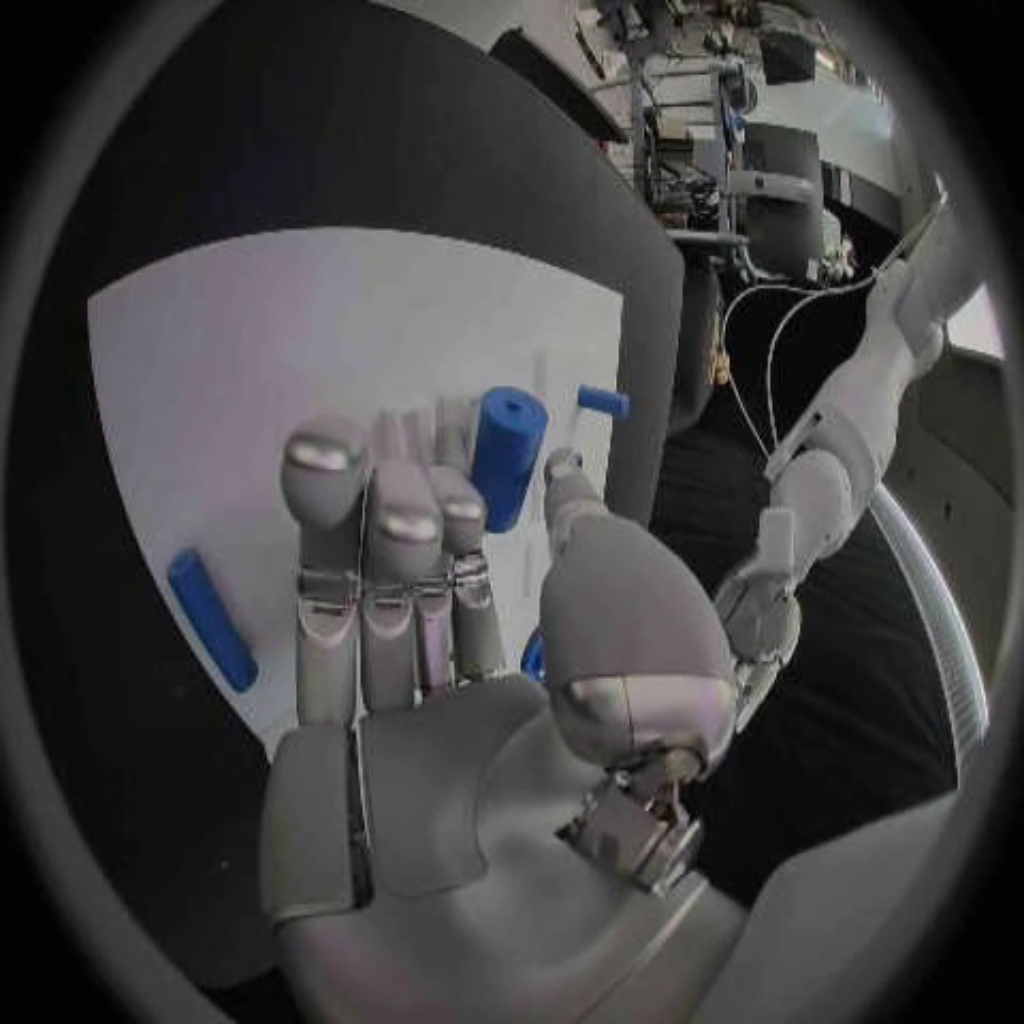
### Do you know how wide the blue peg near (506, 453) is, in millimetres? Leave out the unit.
29

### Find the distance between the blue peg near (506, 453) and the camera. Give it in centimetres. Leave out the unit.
13.5

